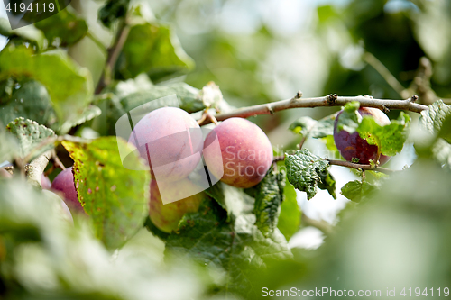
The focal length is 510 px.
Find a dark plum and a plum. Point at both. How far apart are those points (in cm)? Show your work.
Dark plum: pixel (67, 188), depth: about 28.2 cm
Plum: pixel (168, 142), depth: about 27.2 cm
Difference across the image: about 6.2 cm
Depth difference = 28.2 - 27.2 = 1.0 cm
Distance = sqrt(difference across the image^2 + depth difference^2) = sqrt(6.2^2 + 1.0^2) = 6.3 cm
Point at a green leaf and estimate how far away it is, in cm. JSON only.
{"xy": [226, 247], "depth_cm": 30.5}
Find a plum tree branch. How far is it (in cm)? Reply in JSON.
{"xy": [319, 103], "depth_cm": 28.6}
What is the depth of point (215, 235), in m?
0.31
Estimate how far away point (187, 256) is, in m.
0.30
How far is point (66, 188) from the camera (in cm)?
28.2
